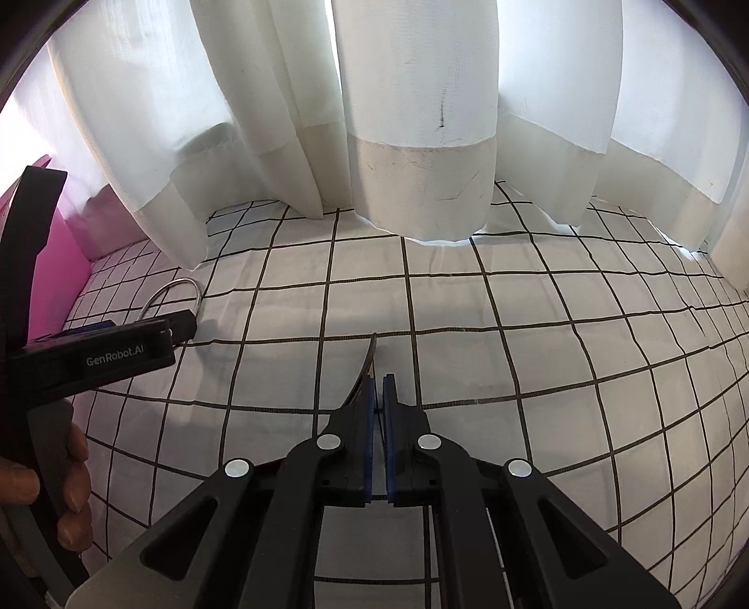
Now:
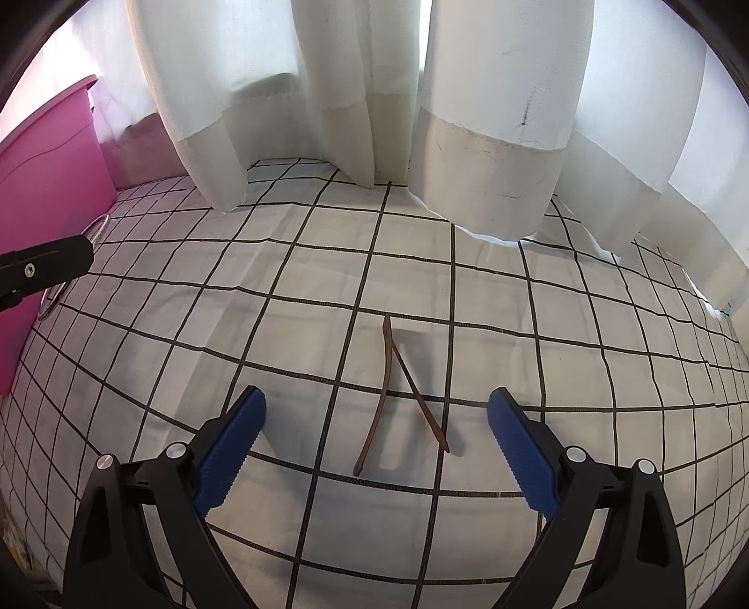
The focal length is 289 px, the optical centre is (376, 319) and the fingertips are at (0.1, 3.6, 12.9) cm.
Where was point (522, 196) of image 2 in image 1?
[458, 195]
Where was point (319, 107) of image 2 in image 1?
[255, 153]
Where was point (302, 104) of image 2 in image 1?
[242, 151]
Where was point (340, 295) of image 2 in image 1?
[306, 329]
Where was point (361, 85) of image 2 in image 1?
[288, 123]
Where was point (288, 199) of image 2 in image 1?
[246, 246]
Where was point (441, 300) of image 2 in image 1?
[400, 313]
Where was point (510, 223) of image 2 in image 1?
[453, 224]
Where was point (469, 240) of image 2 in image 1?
[420, 249]
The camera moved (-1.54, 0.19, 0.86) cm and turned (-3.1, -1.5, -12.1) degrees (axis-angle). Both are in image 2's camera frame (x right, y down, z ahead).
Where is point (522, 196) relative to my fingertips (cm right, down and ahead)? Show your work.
In image 1: (458, 195)
Lens distortion: too large to triangulate
Depth by eye ≈ 13.6 cm
Right of the camera ≈ 8.2 cm
Down from the camera ≈ -6.9 cm
From the fingertips = (right, down, depth) - fingertips = (8.2, -6.9, 13.6) - (0.1, 3.6, 12.9) = (8.1, -10.5, 0.7) cm
If I closed now, would that point be between the fingertips? no
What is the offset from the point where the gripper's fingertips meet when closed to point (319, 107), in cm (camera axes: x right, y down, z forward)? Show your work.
In image 1: (255, 153)
Lens distortion: too large to triangulate
Depth by eye ≈ 15.0 cm
Right of the camera ≈ -3.8 cm
Down from the camera ≈ -14.0 cm
From the fingertips = (right, down, depth) - fingertips = (-3.8, -14.0, 15.0) - (0.1, 3.6, 12.9) = (-3.9, -17.6, 2.1) cm
If I closed now, would that point be between the fingertips? no
